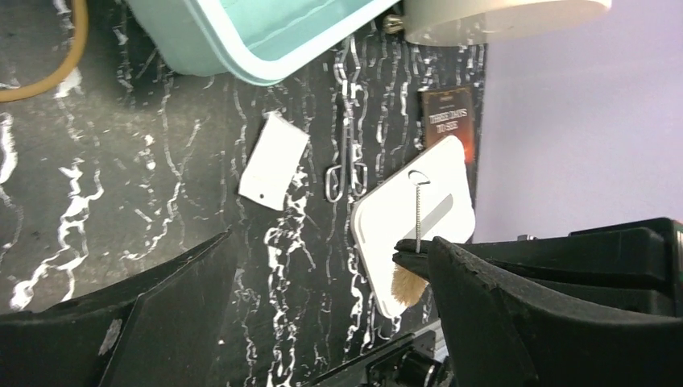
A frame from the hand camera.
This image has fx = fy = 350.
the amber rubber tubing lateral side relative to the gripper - left
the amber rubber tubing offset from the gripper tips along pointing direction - 13cm
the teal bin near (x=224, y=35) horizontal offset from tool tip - left by 6cm
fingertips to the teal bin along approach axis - 11cm
